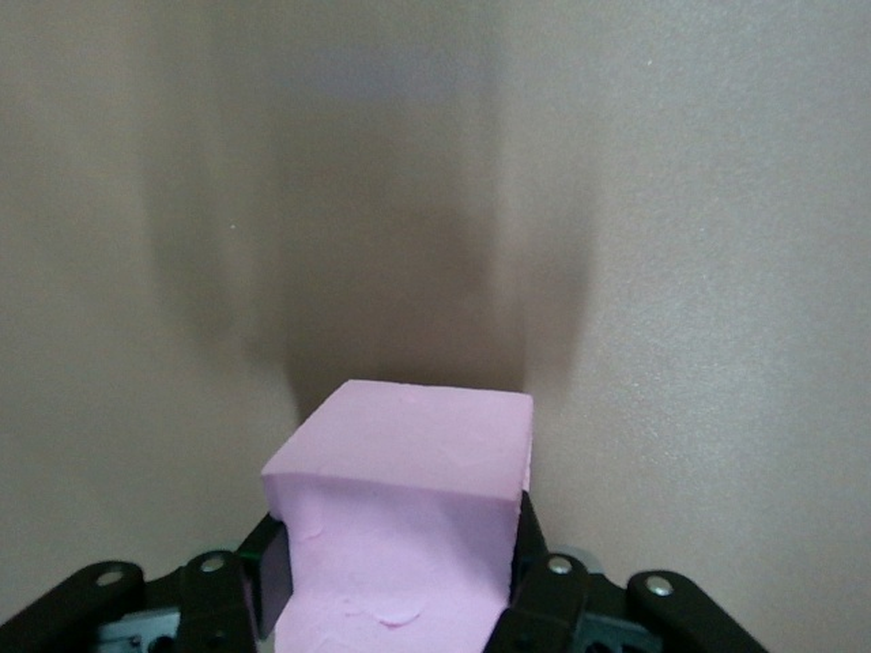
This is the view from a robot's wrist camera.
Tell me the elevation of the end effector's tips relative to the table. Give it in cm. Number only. 3.3
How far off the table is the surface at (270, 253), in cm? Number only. 0.0
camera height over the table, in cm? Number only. 16.8
